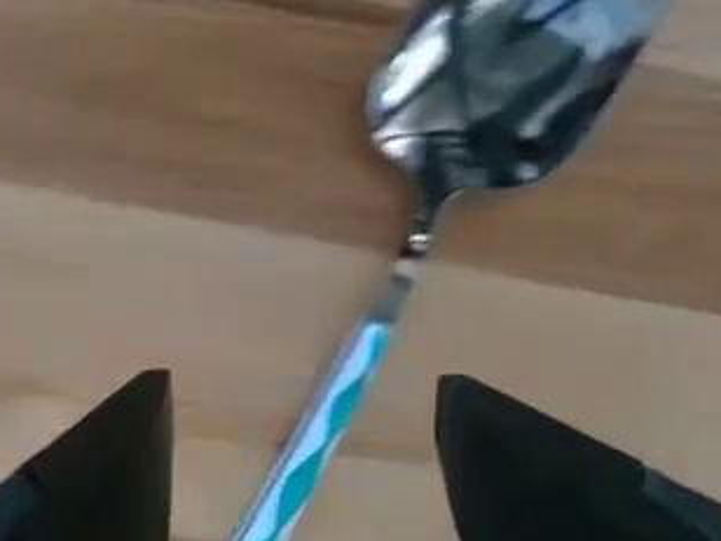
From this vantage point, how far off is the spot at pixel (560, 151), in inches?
4.9 in.
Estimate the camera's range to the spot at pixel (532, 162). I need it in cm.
Estimated at 12.5 cm.
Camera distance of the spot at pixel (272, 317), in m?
0.151 m.
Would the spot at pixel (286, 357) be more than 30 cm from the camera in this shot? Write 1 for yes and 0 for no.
0
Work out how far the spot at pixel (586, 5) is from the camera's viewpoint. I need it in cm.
Depth: 11.1 cm.
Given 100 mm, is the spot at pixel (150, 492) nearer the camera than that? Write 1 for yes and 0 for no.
1
